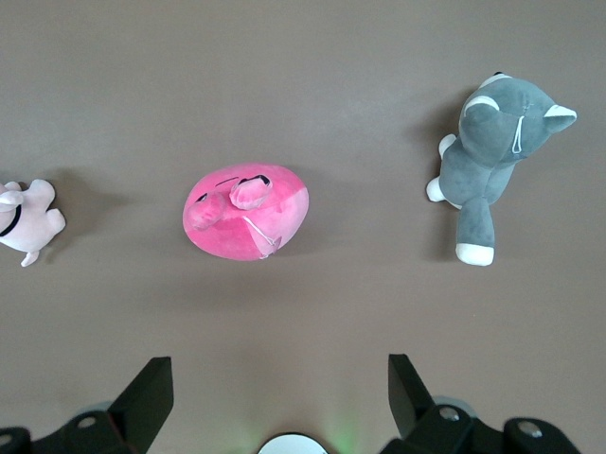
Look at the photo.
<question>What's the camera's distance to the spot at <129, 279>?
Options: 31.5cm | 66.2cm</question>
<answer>66.2cm</answer>
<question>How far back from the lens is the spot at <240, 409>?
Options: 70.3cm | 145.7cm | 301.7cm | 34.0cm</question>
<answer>70.3cm</answer>
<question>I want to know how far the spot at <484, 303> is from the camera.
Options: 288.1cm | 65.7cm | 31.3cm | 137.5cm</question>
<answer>65.7cm</answer>
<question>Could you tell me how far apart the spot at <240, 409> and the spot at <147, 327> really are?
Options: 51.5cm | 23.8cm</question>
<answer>23.8cm</answer>
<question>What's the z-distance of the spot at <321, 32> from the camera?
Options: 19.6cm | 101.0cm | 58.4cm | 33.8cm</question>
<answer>58.4cm</answer>
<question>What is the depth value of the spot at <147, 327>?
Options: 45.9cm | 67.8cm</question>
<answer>67.8cm</answer>
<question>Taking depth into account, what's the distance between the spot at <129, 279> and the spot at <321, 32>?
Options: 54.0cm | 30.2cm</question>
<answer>54.0cm</answer>
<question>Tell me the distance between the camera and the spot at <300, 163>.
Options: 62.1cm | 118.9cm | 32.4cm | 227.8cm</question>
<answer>62.1cm</answer>
